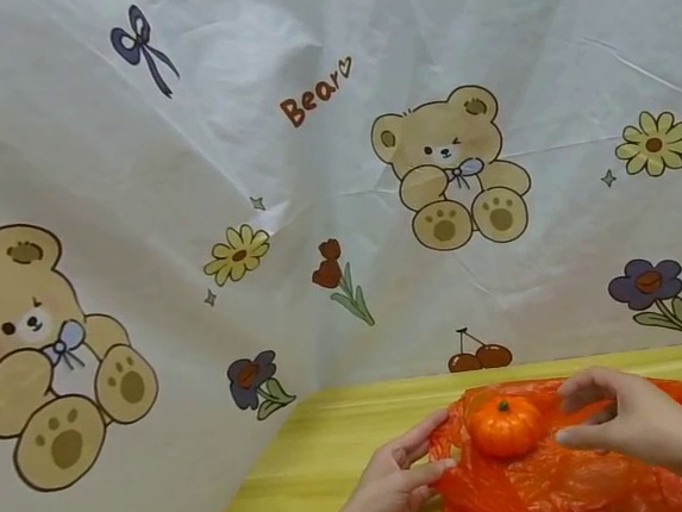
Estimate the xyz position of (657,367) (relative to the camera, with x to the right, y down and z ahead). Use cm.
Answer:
(39.0, 15.8, 63.3)

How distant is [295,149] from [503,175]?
0.888 ft

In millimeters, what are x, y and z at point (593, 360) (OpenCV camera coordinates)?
(333, 158, 698)

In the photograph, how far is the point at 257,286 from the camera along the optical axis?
30.68 inches

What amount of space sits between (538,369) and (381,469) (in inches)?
11.01

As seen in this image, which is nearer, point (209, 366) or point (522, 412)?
point (522, 412)

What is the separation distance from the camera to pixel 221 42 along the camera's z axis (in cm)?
69.8

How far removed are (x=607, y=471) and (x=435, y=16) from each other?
578 millimetres

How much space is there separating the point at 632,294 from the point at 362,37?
0.488 metres

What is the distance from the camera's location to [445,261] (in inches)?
29.86

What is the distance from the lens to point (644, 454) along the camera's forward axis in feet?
1.272

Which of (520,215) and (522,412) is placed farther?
(520,215)

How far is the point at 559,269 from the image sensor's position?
27.21 inches

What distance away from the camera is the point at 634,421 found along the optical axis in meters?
0.400

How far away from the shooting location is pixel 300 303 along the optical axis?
2.831ft

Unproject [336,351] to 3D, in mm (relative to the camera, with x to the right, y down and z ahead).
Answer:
(-4, 162, 892)

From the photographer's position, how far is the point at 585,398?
497mm

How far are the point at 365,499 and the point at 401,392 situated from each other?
32.3cm

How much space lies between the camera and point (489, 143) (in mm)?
665

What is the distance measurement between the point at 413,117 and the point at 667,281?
1.302ft
